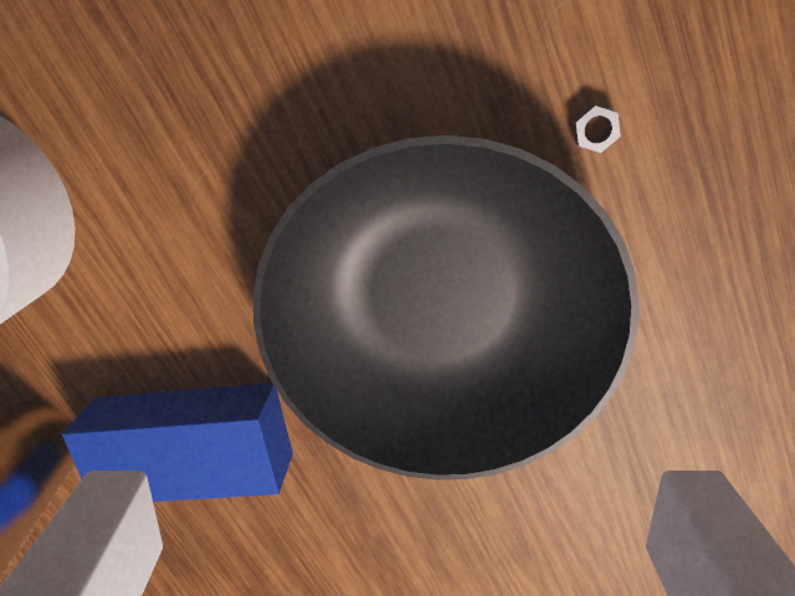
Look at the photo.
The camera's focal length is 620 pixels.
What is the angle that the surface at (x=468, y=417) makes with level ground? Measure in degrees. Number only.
42
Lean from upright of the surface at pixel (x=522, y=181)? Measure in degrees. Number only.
41
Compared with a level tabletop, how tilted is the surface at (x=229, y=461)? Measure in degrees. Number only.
0
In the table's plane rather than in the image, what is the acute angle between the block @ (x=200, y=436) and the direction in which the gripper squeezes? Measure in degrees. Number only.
8
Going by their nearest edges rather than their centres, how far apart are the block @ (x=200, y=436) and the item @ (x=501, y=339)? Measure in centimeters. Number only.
2.0
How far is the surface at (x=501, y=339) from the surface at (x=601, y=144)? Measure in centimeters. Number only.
9.7
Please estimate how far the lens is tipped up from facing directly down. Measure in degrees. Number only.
25
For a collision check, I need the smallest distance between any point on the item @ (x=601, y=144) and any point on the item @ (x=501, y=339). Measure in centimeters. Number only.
2.3
